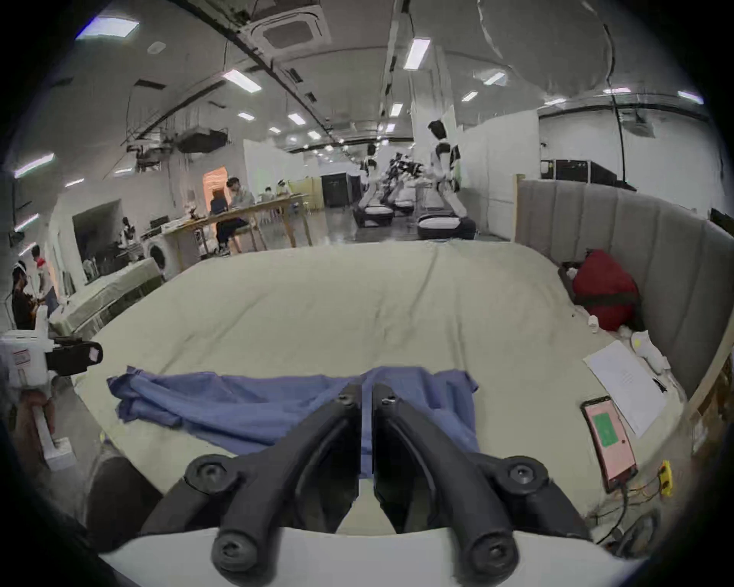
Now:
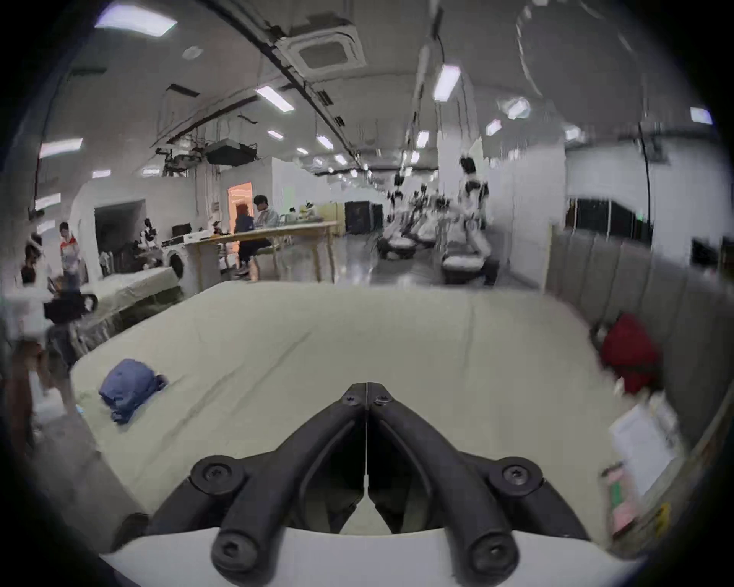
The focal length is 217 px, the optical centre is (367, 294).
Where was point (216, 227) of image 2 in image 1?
[192, 214]
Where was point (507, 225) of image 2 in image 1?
[483, 188]
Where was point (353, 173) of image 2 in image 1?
[329, 148]
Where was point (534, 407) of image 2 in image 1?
[489, 338]
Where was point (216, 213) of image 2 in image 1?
[192, 201]
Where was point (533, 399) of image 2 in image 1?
[488, 330]
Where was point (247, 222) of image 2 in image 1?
[222, 204]
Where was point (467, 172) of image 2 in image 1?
[438, 136]
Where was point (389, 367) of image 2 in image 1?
[341, 307]
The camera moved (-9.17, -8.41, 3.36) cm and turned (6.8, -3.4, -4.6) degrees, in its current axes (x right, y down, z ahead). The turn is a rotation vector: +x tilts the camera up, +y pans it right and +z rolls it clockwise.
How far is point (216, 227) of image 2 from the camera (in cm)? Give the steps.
Same point in image 1: (192, 214)
Lens distortion: too large to triangulate
Depth by eye ≈ 324.3 cm
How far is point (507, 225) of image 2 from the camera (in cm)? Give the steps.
Same point in image 1: (483, 188)
Lens distortion: too large to triangulate
Depth by eye ≈ 274.1 cm
